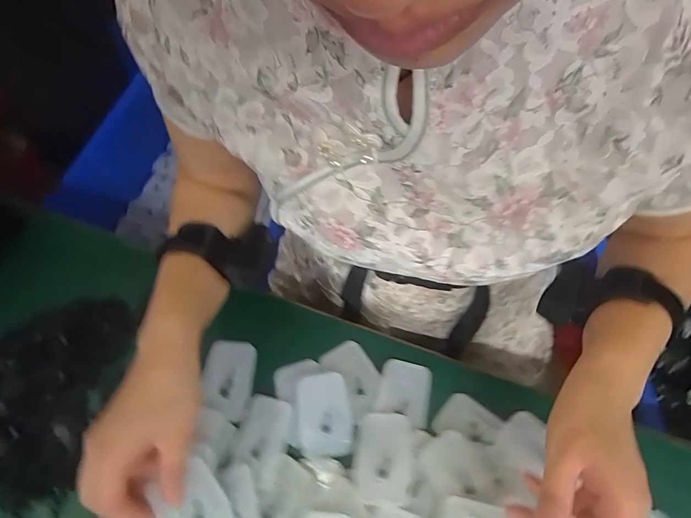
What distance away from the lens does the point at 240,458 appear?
34.9cm

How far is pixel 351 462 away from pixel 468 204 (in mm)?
249

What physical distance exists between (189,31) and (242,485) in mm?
334

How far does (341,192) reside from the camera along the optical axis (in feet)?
0.852

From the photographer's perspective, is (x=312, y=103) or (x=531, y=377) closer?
(x=312, y=103)

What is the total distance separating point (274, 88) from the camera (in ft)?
0.732

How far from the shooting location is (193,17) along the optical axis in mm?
216

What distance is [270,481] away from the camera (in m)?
0.335

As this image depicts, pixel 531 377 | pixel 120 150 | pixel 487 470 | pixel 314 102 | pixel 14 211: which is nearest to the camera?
pixel 314 102

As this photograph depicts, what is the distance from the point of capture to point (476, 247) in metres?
0.251

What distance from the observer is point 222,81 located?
24.0cm

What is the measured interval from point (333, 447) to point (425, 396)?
94 mm

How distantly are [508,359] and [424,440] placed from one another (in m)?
0.208

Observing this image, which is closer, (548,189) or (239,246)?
(548,189)

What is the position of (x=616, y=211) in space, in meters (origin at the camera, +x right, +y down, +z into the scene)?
(0.162, -0.028, 0.217)

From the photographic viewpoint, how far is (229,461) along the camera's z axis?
34.9 centimetres

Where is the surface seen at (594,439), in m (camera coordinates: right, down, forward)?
(0.155, 0.113, 0.228)

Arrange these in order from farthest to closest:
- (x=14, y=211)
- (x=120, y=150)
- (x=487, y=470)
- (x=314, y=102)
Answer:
(x=14, y=211) > (x=120, y=150) > (x=487, y=470) > (x=314, y=102)

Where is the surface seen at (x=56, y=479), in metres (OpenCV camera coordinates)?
(-0.249, 0.192, 0.364)

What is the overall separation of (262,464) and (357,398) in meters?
0.097

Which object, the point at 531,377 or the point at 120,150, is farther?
the point at 120,150

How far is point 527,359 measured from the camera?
49.1 centimetres

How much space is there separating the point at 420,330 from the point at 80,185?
635 millimetres
